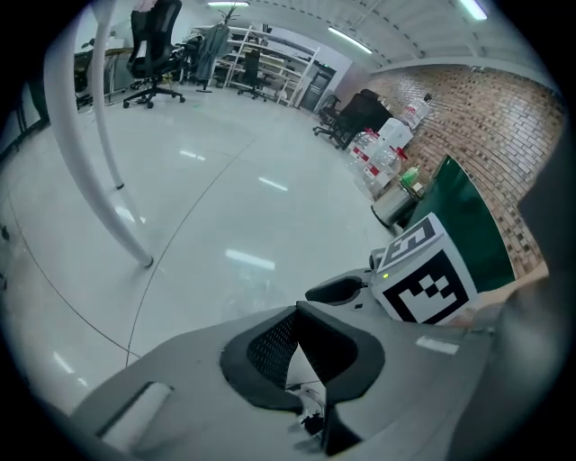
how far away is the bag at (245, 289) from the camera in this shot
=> 0.301 m
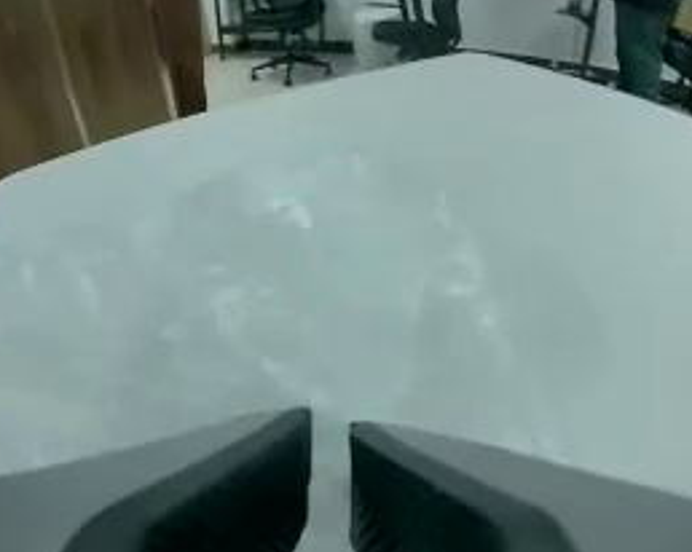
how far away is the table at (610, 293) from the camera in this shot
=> 0.168 m
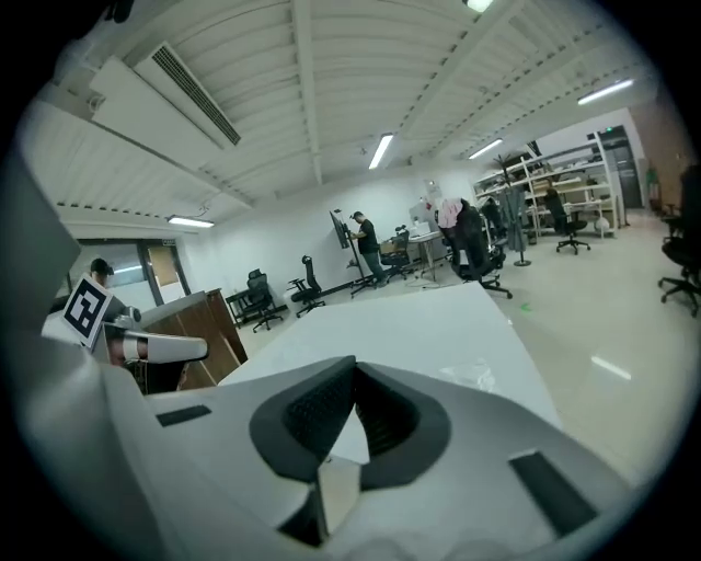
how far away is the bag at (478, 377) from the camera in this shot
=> 0.215 m
